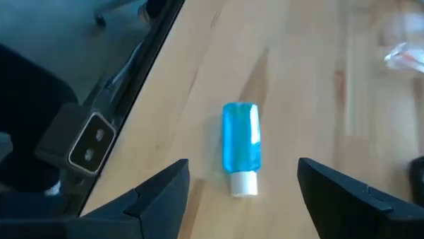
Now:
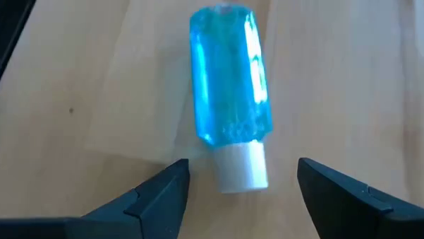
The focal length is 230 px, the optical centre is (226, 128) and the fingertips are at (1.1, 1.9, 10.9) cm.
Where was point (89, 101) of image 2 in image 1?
[166, 143]
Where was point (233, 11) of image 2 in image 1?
[245, 106]
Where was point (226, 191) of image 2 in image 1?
[233, 196]
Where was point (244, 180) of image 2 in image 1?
[244, 191]
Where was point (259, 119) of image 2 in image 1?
[255, 161]
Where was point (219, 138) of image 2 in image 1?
[233, 168]
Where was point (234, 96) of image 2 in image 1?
[243, 148]
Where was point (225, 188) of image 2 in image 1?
[233, 194]
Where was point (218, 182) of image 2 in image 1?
[230, 191]
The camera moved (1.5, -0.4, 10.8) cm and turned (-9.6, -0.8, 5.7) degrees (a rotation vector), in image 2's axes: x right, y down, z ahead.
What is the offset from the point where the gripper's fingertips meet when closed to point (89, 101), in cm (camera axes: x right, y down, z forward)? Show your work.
In image 1: (166, 143)
Lens distortion: small
Corrected for the turn = (166, 143) rotated by (9.6, 0.8, -5.7) degrees = (169, 110)
Parallax in x = 169 - 89 = 80 px
Pixels from centre = 169 - 226 = -57 px
Depth = (focal length · move right - pixels from centre · move ahead) / parallax = (230 · 1.5 - (-57) · 10.8) / 80 = (345 - (-615.6)) / 80 = 960.6 / 80 = 12.0 cm
Right of the camera = (x - centre x) · depth / focal length = (89 - 226) · 12.0 / 230 = -7.1 cm
Down from the camera = (y - centre y) · depth / focal length = (101 - 128) · 12.0 / 230 = -1.4 cm
Offset = (right, down, depth) - fingertips = (-7.1, -1.4, 12.0) - (1.1, 1.9, 10.9) = (-8.2, -3.3, 1.1) cm
Would closing now pinch that exact spot? no
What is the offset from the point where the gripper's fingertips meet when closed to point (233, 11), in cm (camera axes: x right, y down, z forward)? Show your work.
In image 1: (245, 106)
Lens distortion: small
Corrected for the turn = (245, 106) rotated by (9.6, 0.8, -5.7) degrees = (245, 64)
Parallax in y = 64 - 11 = 53 px
Pixels from centre = 64 - 128 = -64 px
Depth = (focal length · move down - pixels from centre · move ahead) / parallax = (230 · (-0.4) - (-64) · 10.8) / 53 = (-92 - (-691.2)) / 53 = 599.2 / 53 = 11.3 cm
Right of the camera = (x - centre x) · depth / focal length = (233 - 226) · 11.3 / 230 = 0.3 cm
Down from the camera = (y - centre y) · depth / focal length = (11 - 128) · 11.3 / 230 = -5.7 cm
Offset = (right, down, depth) - fingertips = (0.3, -5.7, 11.3) - (1.1, 1.9, 10.9) = (-0.8, -7.6, 0.4) cm
Would closing now pinch that exact spot? no
